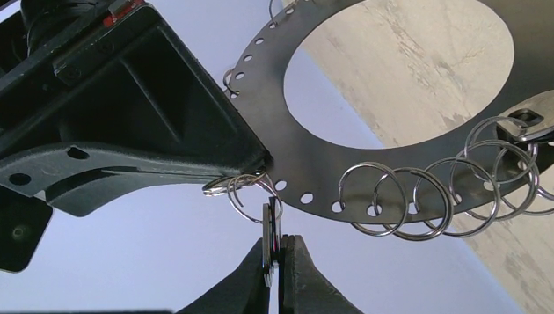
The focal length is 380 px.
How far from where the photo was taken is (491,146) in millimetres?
109

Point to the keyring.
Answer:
(342, 185)

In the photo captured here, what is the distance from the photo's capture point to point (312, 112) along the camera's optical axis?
868 millimetres

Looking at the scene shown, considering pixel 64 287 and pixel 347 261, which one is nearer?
pixel 347 261

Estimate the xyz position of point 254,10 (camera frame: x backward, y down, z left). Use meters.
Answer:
(-0.888, -0.332, 0.049)

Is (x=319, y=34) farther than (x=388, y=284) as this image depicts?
Yes

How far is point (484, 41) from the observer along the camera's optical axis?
320 mm

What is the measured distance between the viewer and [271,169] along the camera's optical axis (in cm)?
13.7

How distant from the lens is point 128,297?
75.4 centimetres

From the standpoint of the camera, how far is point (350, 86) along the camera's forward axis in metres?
0.73

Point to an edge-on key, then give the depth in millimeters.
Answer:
(270, 230), 123 millimeters

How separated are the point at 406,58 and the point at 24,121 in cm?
41.1

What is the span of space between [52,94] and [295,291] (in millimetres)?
149

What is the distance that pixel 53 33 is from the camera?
197mm

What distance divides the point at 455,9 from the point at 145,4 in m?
0.28

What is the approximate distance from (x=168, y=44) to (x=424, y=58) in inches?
13.53

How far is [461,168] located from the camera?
0.11m

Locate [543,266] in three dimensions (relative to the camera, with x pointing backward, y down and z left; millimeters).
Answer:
(-428, 134, -325)
